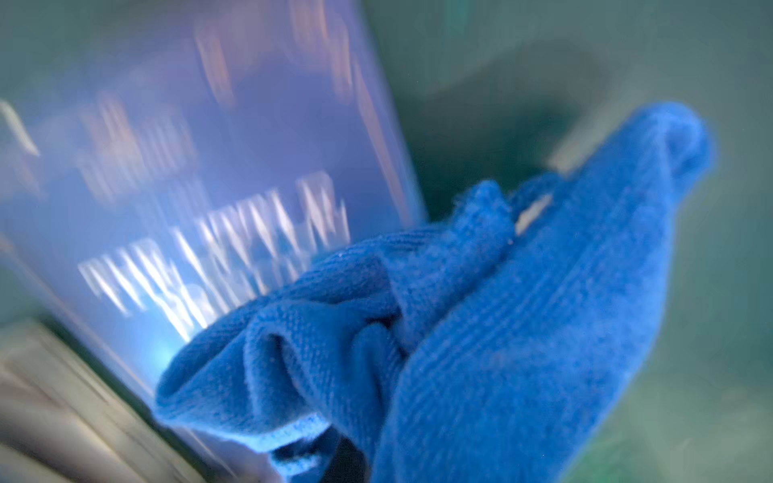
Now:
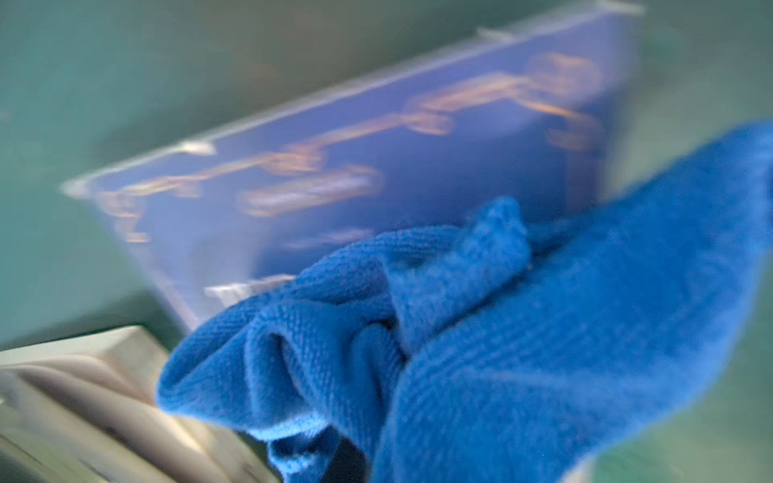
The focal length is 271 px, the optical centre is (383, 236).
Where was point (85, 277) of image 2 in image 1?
out of view
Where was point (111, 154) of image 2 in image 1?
out of view
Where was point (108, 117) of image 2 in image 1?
out of view
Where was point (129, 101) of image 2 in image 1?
out of view
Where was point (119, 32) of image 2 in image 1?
out of view
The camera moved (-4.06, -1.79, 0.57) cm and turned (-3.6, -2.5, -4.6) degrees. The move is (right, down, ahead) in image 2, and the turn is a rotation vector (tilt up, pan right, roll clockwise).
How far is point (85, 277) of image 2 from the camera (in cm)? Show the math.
Match in image 1: out of view, so can't triangulate
Depth: about 11.3 cm
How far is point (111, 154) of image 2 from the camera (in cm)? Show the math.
Match in image 1: out of view, so can't triangulate
Depth: about 8.6 cm
